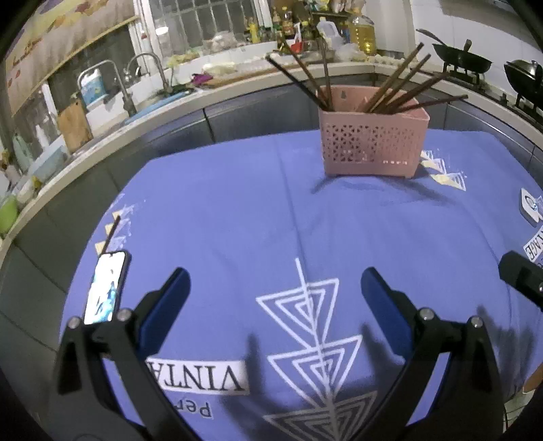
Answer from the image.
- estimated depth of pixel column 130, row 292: 0.219 m
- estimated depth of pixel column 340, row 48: 0.765 m
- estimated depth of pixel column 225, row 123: 0.616 m
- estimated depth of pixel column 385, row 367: 0.130 m
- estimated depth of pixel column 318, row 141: 0.390 m
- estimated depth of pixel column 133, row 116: 0.656 m
